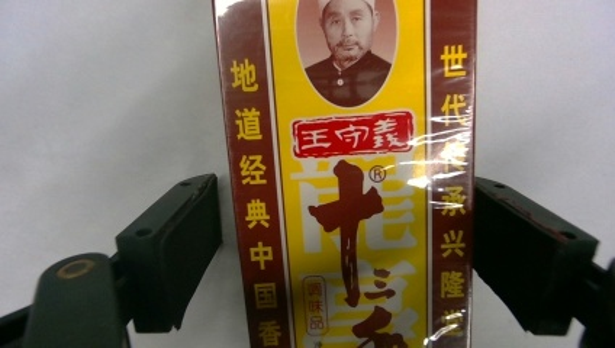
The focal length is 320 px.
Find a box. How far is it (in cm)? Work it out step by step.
Pixel: (347, 71)
Endpoints: (231, 173), (472, 173)
Apparent span = 472 − 231 = 241 px
Actual span ≈ 5.7 cm
Depth = focal length × actual span / apparent span = 320 × 5.7 / 241 = 7.6 cm
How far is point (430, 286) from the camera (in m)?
0.080
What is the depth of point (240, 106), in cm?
7.4
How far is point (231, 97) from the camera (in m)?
0.074
